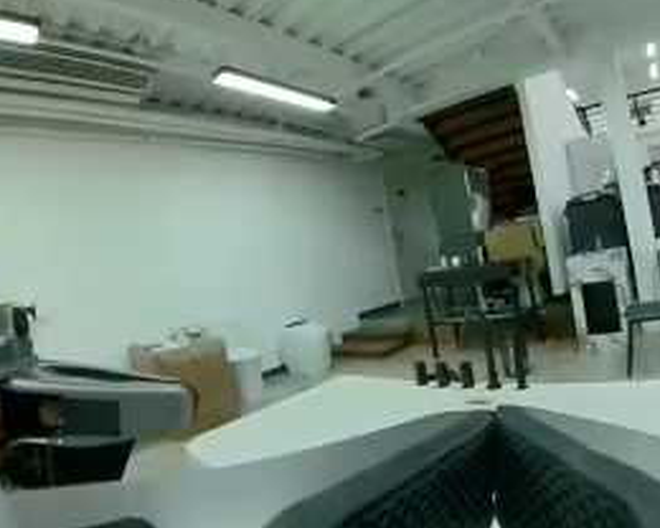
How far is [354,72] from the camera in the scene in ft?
10.99

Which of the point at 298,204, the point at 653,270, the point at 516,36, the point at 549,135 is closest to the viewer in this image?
the point at 653,270

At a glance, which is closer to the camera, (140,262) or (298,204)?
(140,262)

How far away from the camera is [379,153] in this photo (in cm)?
527.9

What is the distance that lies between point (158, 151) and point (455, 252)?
122.15 inches

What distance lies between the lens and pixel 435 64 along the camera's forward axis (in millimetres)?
3458

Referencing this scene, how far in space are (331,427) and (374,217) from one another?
450.8cm

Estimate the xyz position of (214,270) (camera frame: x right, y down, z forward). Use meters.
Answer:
(-1.155, 0.070, 4.116)

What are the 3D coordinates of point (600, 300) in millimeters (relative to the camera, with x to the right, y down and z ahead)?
(1917, 323, 2319)

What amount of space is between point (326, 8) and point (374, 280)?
3.63m

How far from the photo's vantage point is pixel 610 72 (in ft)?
7.82

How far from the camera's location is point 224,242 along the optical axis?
4.21 meters

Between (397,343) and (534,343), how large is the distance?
1499 mm

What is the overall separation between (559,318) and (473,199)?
1582 millimetres

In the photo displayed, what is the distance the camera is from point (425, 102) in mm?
3780

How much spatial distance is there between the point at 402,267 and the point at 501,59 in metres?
3.24

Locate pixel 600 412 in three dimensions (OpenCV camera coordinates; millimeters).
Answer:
(643, 408, 781)

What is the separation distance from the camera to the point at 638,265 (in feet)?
7.81

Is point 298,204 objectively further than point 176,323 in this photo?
Yes

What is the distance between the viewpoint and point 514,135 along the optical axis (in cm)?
403.0

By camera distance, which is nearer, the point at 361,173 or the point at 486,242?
the point at 486,242

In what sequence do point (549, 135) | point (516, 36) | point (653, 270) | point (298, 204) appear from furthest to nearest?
point (298, 204) → point (549, 135) → point (516, 36) → point (653, 270)

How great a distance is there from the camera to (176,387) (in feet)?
0.76
